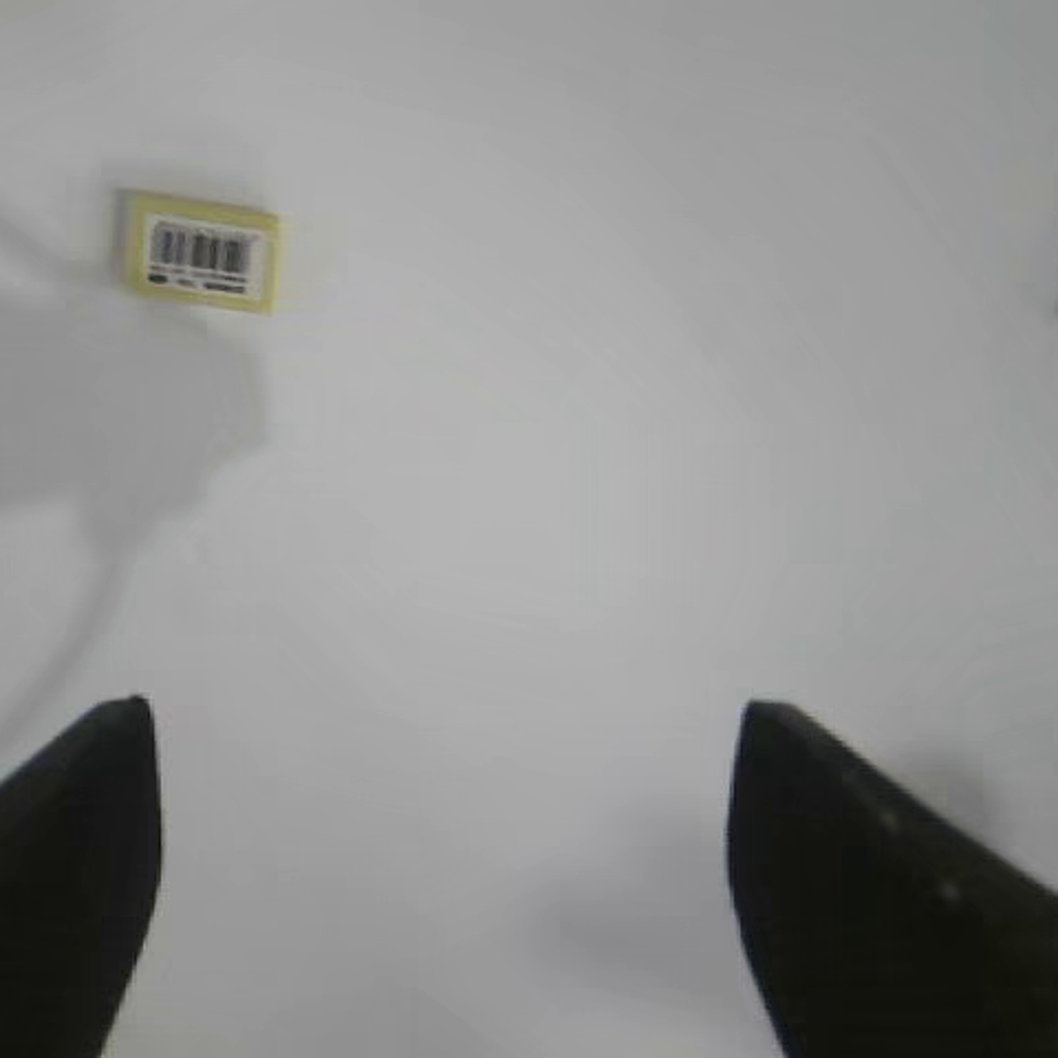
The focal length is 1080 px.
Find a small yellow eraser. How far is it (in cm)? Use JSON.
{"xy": [190, 252], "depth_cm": 23.7}
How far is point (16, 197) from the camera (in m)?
0.24
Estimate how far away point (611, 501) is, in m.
0.27
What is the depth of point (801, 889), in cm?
10.0
